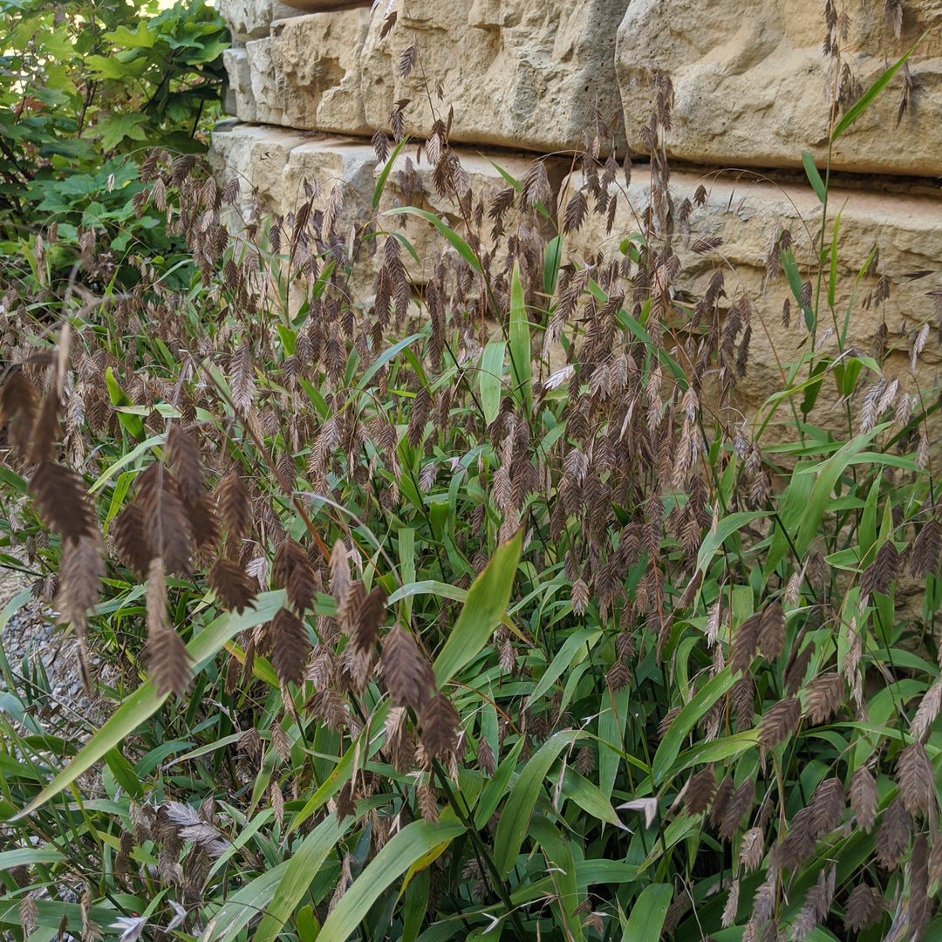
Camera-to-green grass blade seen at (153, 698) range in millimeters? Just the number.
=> 600
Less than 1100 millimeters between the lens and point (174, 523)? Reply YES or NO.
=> YES
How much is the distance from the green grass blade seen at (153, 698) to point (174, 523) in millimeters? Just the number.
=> 111
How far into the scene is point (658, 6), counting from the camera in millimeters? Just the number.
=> 855
